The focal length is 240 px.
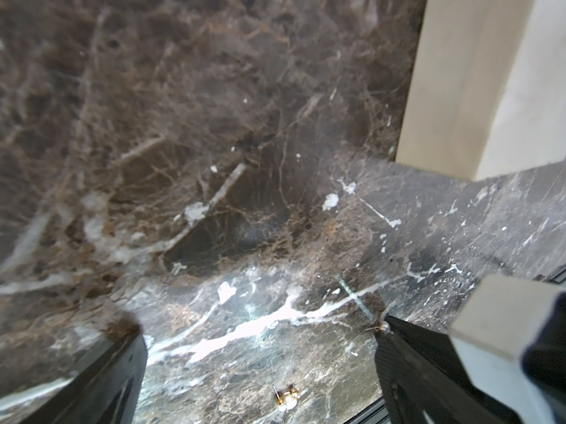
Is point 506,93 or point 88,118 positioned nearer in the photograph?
point 88,118

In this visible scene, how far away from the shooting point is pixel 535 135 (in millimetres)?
110

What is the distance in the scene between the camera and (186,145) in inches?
2.98

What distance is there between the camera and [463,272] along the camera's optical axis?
0.768ft

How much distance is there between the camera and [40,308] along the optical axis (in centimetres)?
6.9

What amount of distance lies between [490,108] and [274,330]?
0.129 meters

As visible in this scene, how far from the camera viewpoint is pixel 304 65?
8.7 cm

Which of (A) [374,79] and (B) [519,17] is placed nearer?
(B) [519,17]

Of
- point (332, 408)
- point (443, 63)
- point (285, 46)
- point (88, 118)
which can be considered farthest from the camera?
point (332, 408)

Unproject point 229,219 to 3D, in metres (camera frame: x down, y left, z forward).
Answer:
(0.003, 0.022, 0.093)

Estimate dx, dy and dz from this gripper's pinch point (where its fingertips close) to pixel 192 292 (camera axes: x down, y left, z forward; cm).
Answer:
(-1.9, 2.8, 0.1)

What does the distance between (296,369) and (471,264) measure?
0.188m

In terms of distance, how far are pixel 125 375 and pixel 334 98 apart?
4.86 inches

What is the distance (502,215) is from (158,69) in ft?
0.929

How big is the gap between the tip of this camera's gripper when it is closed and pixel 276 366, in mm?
62

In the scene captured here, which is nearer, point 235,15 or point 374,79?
point 235,15

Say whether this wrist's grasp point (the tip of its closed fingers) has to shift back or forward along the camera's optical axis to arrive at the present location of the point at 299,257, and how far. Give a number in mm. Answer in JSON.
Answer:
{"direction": "forward", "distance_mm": 26}

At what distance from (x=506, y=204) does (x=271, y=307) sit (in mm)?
228

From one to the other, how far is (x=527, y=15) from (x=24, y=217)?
0.159 meters

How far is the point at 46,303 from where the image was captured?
0.069 meters

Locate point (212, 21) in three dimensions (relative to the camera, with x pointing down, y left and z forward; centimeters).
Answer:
(-5.2, 2.1, 6.8)

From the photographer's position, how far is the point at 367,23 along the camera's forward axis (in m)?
0.094

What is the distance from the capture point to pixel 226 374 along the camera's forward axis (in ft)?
0.407

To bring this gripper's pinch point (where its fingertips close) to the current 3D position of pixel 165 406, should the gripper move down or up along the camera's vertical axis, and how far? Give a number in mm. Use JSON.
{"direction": "down", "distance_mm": 39}

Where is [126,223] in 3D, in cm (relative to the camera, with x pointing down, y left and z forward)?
(0.3, 5.2, 7.4)

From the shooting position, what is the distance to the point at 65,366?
0.260ft

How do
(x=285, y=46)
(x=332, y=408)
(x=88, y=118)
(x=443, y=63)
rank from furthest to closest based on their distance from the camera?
(x=332, y=408), (x=443, y=63), (x=285, y=46), (x=88, y=118)
